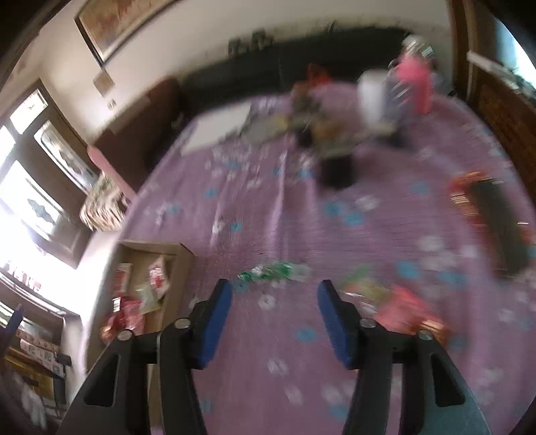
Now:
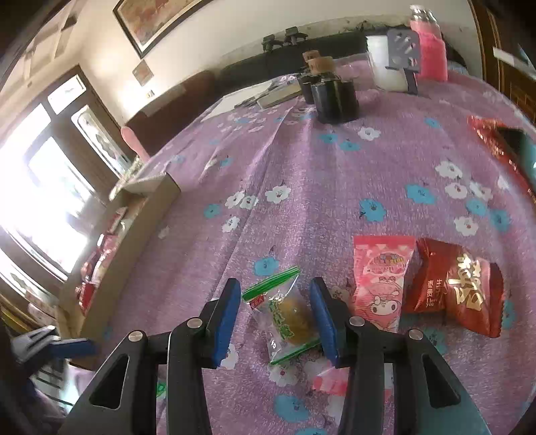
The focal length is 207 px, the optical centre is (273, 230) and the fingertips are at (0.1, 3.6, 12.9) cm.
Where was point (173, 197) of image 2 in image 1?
[189, 265]
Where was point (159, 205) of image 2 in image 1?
[180, 278]
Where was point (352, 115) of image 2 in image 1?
[351, 180]
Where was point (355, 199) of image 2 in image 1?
[363, 279]
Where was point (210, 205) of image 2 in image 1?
[236, 278]
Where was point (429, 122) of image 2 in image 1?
[419, 186]
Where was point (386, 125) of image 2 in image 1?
[382, 192]
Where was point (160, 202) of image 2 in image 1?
[180, 274]
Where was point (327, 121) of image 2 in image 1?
[328, 186]
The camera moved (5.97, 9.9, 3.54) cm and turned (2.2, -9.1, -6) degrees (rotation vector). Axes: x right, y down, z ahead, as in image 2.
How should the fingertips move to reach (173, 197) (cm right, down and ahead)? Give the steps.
Match in image 1: (189, 265)
Lens distortion: too large to triangulate
Depth ≈ 26.8 cm
Right of the camera ≈ -14.3 cm
Down from the camera ≈ -4.8 cm
From the fingertips = (right, down, depth) - fingertips = (-14.3, -4.8, 26.8) - (0.1, 3.6, 12.9) = (-14.4, -8.4, 13.9) cm
Is that point where the fingertips would close? no
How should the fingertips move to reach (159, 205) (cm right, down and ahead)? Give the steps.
Match in image 1: (180, 278)
Lens distortion: too large to triangulate
Depth ≈ 24.8 cm
Right of the camera ≈ -15.4 cm
Down from the camera ≈ -3.4 cm
From the fingertips = (right, down, depth) - fingertips = (-15.4, -3.4, 24.8) - (0.1, 3.6, 12.9) = (-15.5, -7.0, 11.9) cm
Is that point where the fingertips would close? no
